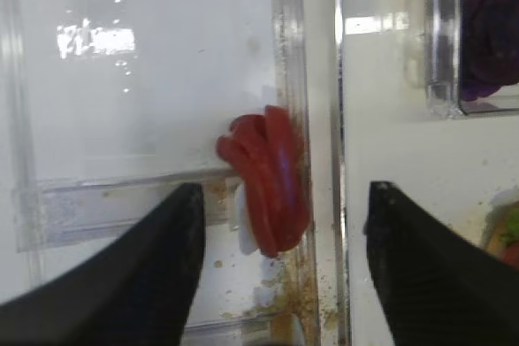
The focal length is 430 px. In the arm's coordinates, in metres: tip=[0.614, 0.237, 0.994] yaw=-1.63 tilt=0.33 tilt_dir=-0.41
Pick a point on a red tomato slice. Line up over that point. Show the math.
Red tomato slice: pixel (231, 151)
Going straight down, the gripper lands at: (259, 151)
Error right in the image ≈ -0.015 m
Error up in the image ≈ -0.001 m
Image right, in the arm's axes = (cos(yaw), sin(yaw)) = (cos(-1.63), sin(-1.63)) = (-0.059, -0.998)
Image up, in the arm's axes = (-sin(yaw), cos(yaw)) = (0.998, -0.059)
Move = error right * image right + error up * image up = -0.015 * (-0.059, -0.998) + (-0.001) * (0.998, -0.059) = (0.000, 0.015) m
New position = tip + move = (0.614, 0.237) + (0.000, 0.015) = (0.614, 0.252) m
Length of the move = sqrt(0.000^2 + 0.015^2) = 0.015 m
Lined up before the move (within 0.02 m)? 0.015 < 0.02, so yes
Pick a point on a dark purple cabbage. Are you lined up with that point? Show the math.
Dark purple cabbage: pixel (514, 26)
Going straight down, the gripper lands at: (259, 151)
Error right in the image ≈ 0.155 m
Error up in the image ≈ 0.070 m
Image right, in the arm's axes = (cos(yaw), sin(yaw)) = (cos(-1.63), sin(-1.63)) = (-0.059, -0.998)
Image up, in the arm's axes = (-sin(yaw), cos(yaw)) = (0.998, -0.059)
Move = error right * image right + error up * image up = 0.155 * (-0.059, -0.998) + 0.070 * (0.998, -0.059) = (0.061, -0.159) m
New position = tip + move = (0.614, 0.237) + (0.061, -0.159) = (0.675, 0.078) m
Length of the move = sqrt(0.061^2 + (-0.159)^2) = 0.170 m
Lined up (within 0.02 m)? 0.170 >= 0.02, so no
